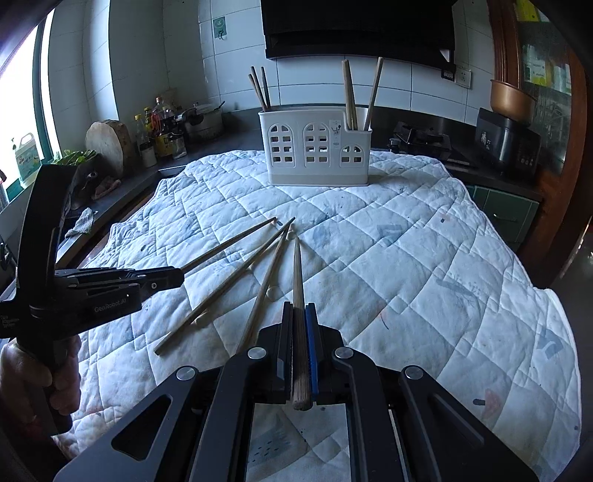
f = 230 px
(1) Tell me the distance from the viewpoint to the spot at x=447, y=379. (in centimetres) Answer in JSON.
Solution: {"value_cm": 13.7}
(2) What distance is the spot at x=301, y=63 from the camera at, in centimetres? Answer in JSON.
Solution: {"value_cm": 81.2}
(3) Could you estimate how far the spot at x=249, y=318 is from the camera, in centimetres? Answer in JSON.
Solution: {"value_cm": 20.3}
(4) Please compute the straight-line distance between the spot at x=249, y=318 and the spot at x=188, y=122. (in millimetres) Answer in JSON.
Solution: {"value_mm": 973}
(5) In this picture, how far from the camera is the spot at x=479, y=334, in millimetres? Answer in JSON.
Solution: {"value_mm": 160}
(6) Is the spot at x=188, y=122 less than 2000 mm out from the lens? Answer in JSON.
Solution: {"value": true}
